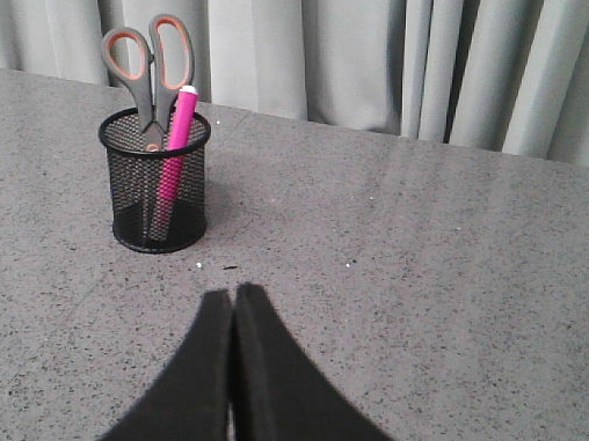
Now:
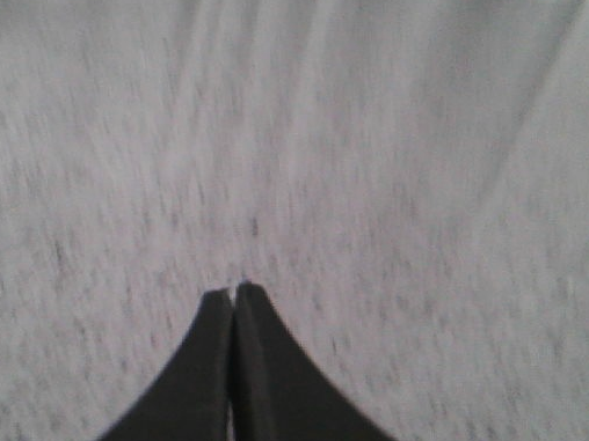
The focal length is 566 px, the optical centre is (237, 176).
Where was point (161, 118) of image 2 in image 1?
[350, 343]
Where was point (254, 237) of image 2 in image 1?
out of view
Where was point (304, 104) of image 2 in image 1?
[462, 337]
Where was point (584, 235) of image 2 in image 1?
out of view
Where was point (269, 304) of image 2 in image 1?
on the gripper
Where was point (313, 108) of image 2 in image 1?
[470, 342]
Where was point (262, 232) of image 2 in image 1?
out of view
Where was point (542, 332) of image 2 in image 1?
out of view
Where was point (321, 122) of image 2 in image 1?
[475, 359]
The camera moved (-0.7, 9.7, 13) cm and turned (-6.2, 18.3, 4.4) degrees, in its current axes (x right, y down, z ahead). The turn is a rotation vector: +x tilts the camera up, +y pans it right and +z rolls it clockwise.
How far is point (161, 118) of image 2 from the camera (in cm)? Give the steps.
Match in image 1: (350, 343)
Lens distortion: small
Without the rotation = (350, 343) rotated by (6.2, -18.3, -4.4) degrees = (177, 274)
Parallax in y = 274 - 118 = 156 px
Pixels from centre = 274 - 176 = 98 px
Depth = (focal length * move down - pixels from centre * move ahead) / parallax = (566 * 9.7 - 98 * 13) / 156 = (5490.2 - 1274) / 156 = 4216.2 / 156 = 27.0 cm
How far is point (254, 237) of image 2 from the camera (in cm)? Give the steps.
Match in image 1: out of view, so can't triangulate
Estimated depth ≈ 20.8 cm
